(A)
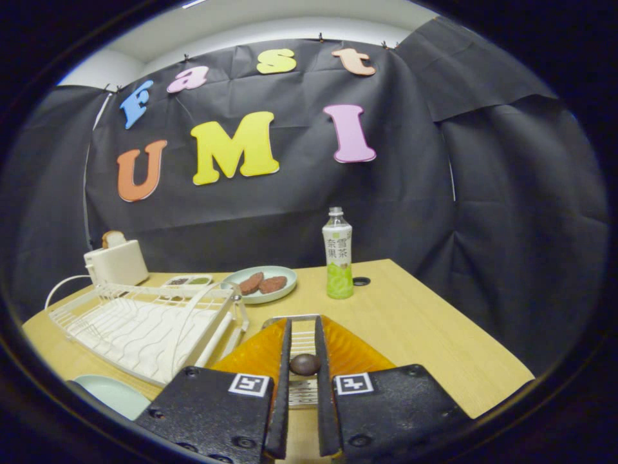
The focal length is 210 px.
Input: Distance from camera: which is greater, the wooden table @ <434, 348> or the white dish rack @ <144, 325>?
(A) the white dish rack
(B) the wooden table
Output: (A)
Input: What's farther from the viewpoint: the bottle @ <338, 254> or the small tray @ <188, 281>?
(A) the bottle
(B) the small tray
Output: (B)
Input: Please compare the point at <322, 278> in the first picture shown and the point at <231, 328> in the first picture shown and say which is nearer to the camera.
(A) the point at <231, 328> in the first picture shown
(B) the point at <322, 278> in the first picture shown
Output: (A)
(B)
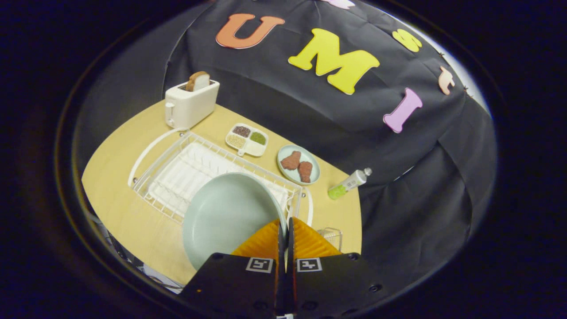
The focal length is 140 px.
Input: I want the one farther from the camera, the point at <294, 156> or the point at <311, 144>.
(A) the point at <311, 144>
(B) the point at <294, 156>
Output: (A)
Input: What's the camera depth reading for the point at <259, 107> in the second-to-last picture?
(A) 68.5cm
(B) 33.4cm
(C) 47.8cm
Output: (A)
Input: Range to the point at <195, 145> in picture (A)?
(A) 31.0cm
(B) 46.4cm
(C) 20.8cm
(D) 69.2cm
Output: (D)
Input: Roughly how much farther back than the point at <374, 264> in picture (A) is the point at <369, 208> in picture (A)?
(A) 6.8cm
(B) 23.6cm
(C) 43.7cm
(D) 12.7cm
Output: (D)
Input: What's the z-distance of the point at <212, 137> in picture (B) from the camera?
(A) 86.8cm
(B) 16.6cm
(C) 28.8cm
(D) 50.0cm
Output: (D)
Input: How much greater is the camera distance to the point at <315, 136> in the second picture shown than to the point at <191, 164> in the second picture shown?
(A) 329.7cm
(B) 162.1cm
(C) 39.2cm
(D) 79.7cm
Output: (C)
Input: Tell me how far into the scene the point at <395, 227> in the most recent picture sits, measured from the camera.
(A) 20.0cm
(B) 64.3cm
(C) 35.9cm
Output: (B)
